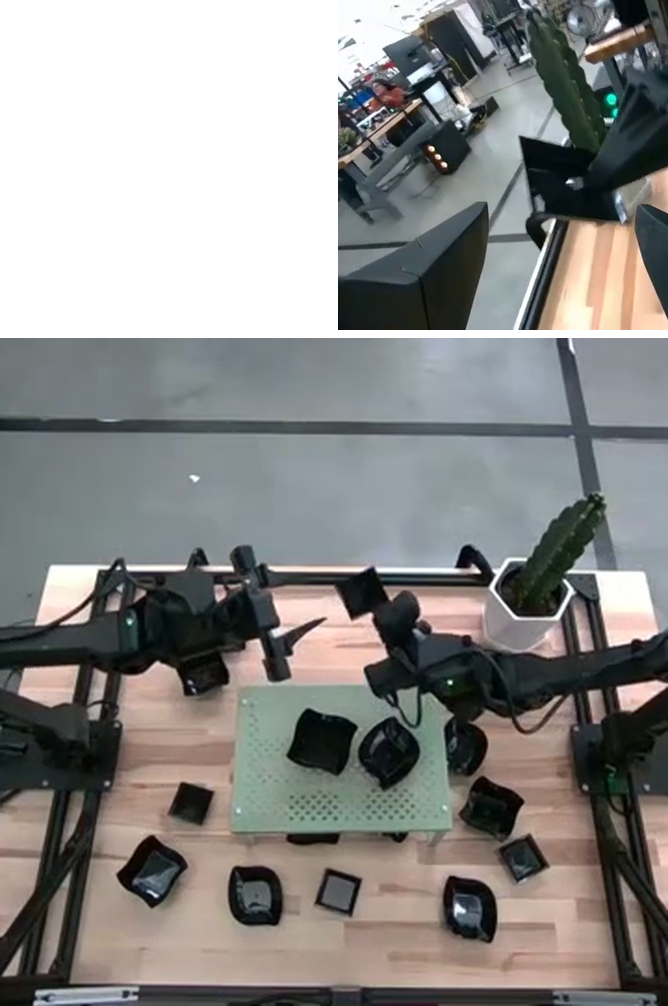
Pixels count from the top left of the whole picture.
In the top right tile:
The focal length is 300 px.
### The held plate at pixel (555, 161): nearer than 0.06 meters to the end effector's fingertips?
No.

